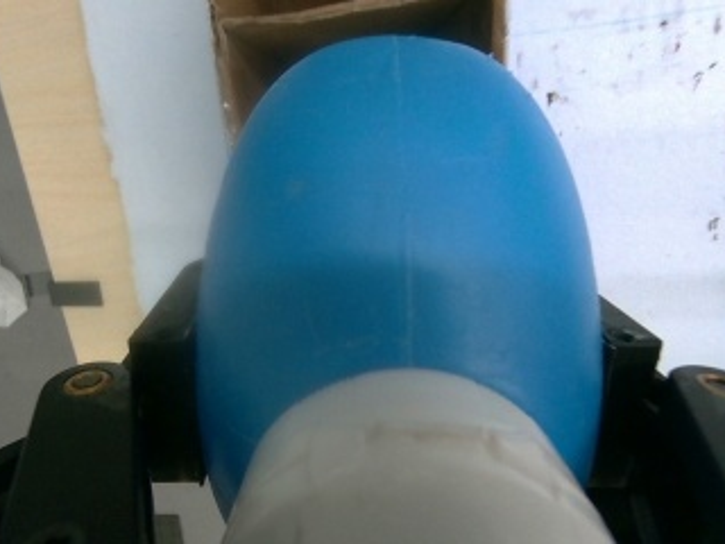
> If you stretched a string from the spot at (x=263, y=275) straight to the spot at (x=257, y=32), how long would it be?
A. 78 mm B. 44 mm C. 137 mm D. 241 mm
C
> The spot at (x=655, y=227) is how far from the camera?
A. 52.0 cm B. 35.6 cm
B
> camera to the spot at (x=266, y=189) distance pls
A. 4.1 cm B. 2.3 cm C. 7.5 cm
C
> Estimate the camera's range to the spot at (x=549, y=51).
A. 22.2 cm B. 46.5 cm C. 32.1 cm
C
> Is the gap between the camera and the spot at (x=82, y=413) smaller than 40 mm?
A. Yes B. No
B
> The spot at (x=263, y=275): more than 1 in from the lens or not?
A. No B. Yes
B
